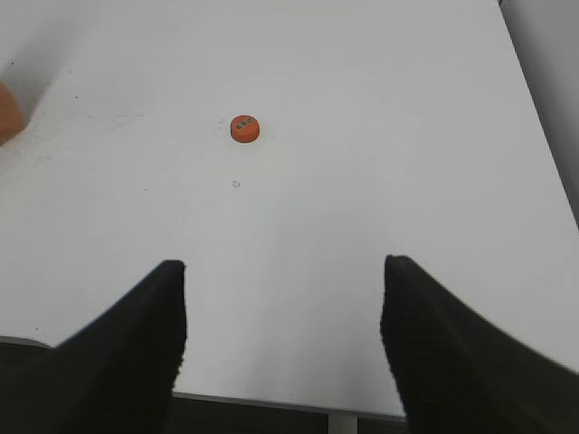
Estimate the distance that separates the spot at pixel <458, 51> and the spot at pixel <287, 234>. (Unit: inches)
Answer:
approx. 13.4 in
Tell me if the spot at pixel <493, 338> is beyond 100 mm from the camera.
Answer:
no
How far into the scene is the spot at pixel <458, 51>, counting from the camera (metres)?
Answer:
approx. 0.546 m
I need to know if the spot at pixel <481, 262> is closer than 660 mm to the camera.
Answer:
yes
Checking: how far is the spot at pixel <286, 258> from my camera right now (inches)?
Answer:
approx. 14.4 in
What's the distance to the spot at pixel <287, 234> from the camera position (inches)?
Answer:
approx. 14.9 in
